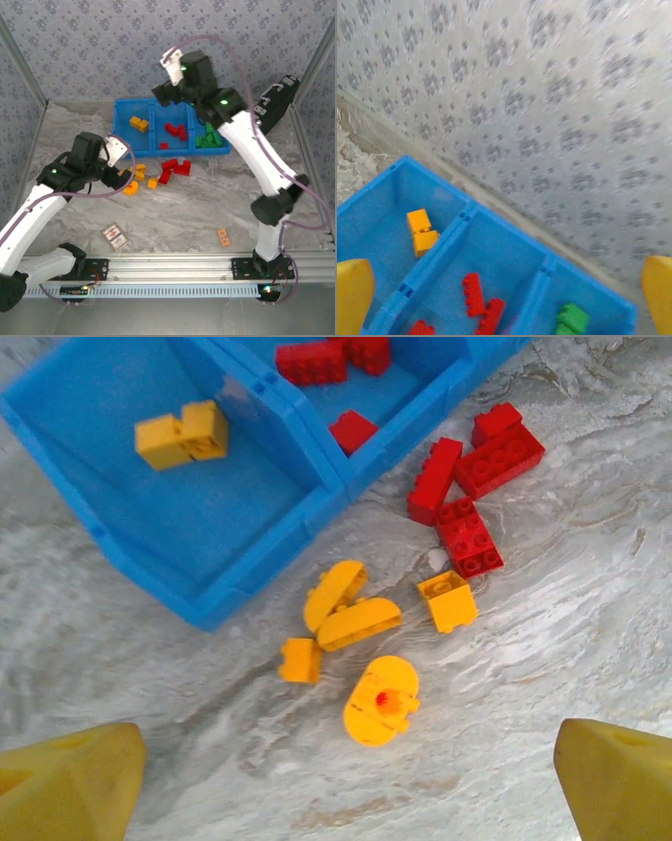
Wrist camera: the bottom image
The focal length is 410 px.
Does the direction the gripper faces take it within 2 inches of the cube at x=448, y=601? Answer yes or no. No.
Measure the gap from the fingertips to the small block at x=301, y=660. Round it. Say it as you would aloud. Eight inches.
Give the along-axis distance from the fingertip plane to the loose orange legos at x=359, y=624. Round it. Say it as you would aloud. Seven inches.
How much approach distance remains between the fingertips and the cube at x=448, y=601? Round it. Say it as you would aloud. Eight inches.
